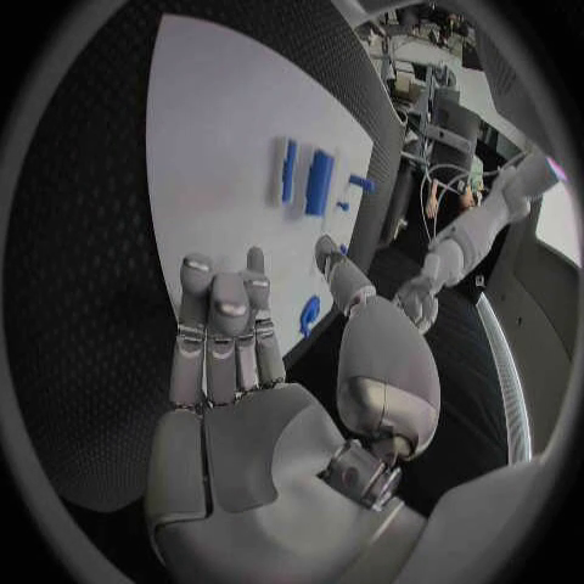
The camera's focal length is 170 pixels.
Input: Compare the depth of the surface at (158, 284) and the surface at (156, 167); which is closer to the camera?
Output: surface at (156, 167)
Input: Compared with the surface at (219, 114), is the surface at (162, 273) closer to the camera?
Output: no
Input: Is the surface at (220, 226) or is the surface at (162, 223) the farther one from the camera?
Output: surface at (220, 226)
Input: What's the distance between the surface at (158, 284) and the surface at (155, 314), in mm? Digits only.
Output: 24
